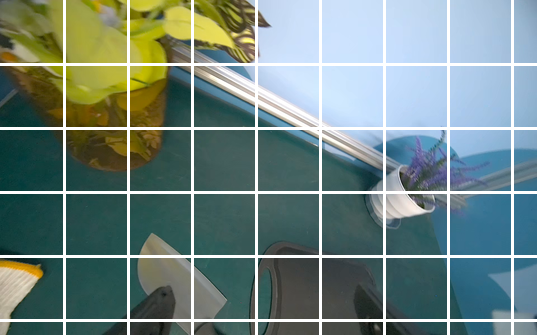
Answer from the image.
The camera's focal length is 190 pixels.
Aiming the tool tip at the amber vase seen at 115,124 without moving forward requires 200 millimeters left and 33 millimeters up.
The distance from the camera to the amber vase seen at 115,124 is 252 millimeters.
